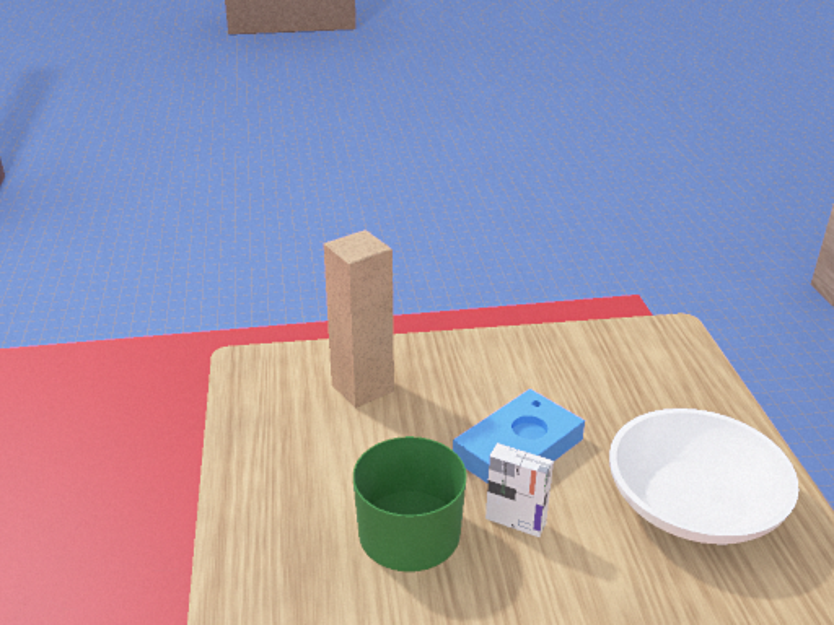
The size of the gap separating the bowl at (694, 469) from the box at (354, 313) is 0.17 m.
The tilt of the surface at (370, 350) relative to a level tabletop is 90 degrees.
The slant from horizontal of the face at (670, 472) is 1 degree.
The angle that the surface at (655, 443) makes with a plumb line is 47 degrees.
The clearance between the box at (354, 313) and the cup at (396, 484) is 0.09 m.
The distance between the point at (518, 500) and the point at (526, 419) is 0.09 m.
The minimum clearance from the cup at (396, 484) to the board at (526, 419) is 0.04 m.
